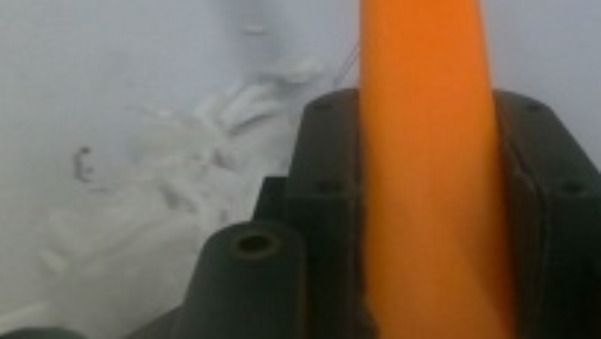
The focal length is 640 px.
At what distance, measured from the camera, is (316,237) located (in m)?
0.078

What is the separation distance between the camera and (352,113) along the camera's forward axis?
103 mm

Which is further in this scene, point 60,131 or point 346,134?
point 60,131

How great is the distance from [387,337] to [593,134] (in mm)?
166

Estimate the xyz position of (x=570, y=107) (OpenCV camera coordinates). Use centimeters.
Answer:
(9.7, -2.2, 22.0)

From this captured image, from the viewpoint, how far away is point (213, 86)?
0.216 meters

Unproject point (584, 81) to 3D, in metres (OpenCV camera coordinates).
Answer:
(0.105, -0.032, 0.226)

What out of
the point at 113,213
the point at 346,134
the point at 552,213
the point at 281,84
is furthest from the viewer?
the point at 281,84

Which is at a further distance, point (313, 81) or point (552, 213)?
point (313, 81)

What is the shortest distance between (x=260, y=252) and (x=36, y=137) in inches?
6.04

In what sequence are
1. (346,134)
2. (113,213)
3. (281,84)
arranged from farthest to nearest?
(281,84) → (113,213) → (346,134)

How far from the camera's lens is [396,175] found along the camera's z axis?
88mm

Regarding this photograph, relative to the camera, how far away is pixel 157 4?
232 millimetres

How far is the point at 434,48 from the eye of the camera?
92mm

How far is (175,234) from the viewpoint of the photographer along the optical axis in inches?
7.30

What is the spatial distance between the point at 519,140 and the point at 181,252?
0.116 meters

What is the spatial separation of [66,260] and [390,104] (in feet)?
0.411

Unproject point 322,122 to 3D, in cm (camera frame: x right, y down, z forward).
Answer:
(0.4, -0.7, 9.8)

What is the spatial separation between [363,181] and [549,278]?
0.028 metres

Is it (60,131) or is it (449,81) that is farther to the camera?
(60,131)

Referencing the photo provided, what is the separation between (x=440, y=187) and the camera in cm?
8.6

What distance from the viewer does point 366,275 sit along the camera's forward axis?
8.4cm

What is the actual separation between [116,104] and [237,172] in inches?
1.88
